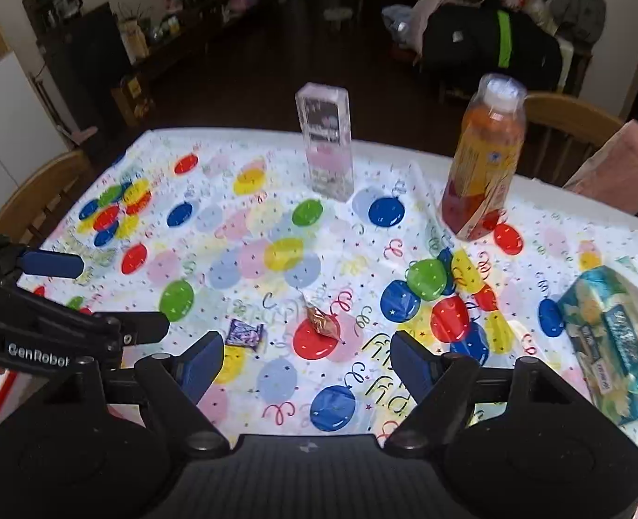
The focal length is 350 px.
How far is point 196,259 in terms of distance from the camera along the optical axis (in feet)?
1.34

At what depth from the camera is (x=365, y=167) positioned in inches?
18.45

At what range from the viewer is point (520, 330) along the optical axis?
31.3 cm

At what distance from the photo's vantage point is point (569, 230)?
37.6 cm

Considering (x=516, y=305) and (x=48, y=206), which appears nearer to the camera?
(x=516, y=305)

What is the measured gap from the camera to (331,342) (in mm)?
335

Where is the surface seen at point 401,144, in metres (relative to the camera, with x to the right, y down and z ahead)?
(0.399, -0.547, 1.579)

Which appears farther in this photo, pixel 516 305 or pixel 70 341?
pixel 516 305

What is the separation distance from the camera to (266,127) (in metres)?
1.77

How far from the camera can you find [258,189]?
46.4 cm

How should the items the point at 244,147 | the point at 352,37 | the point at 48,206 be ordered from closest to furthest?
the point at 244,147 → the point at 48,206 → the point at 352,37

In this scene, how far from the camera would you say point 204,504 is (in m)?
0.04

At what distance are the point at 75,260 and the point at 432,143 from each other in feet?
5.36

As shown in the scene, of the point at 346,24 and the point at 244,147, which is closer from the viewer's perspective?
the point at 244,147

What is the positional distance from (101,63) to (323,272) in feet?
7.55

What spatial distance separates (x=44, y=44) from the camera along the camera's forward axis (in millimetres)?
1395

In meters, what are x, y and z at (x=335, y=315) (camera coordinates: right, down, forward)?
(0.017, 0.056, 0.351)

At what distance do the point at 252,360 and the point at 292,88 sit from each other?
2.04 m

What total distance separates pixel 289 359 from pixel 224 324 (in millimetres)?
81

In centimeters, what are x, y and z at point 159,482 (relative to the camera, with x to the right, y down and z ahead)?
(-2.5, 3.5, 4.2)

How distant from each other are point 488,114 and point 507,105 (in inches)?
0.84

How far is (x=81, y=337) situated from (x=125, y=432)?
102mm

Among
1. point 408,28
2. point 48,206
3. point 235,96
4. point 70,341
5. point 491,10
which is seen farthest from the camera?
point 235,96
